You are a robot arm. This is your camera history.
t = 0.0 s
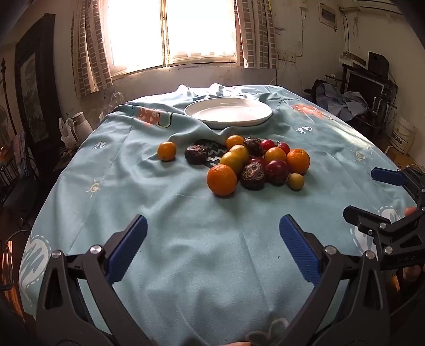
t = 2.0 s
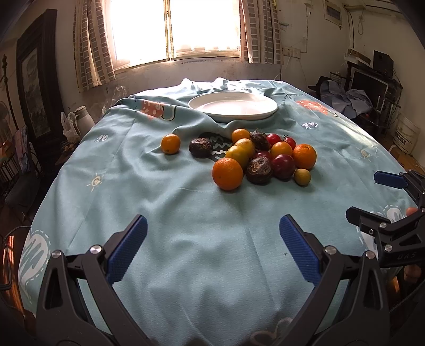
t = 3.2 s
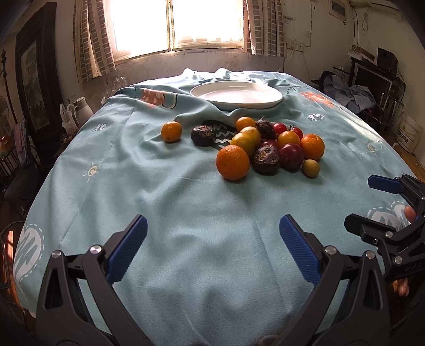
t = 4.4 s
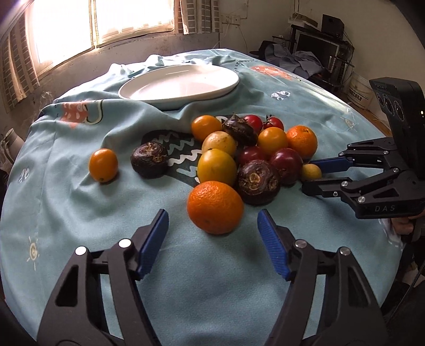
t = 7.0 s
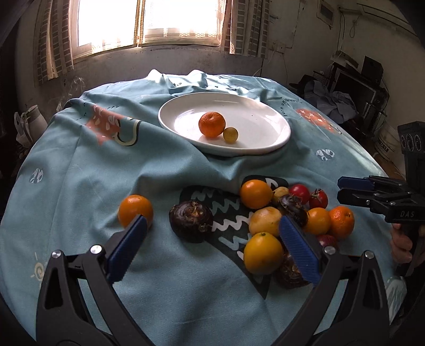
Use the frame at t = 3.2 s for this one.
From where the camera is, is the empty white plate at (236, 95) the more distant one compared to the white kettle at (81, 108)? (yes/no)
No
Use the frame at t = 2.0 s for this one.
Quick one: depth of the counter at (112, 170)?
About 0.272 metres
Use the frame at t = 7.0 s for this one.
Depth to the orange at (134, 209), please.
About 0.141 metres
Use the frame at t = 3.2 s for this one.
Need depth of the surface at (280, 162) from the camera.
About 0.221 metres
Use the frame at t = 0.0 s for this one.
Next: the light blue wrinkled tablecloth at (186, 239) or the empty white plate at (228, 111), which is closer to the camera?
The light blue wrinkled tablecloth
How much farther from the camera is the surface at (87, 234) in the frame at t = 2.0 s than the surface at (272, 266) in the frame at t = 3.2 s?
0.048 metres
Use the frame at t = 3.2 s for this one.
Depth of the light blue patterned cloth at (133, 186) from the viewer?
About 0.208 metres
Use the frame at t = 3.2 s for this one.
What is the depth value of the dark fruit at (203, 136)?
About 0.265 metres
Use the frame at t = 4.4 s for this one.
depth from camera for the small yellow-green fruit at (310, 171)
About 0.156 metres
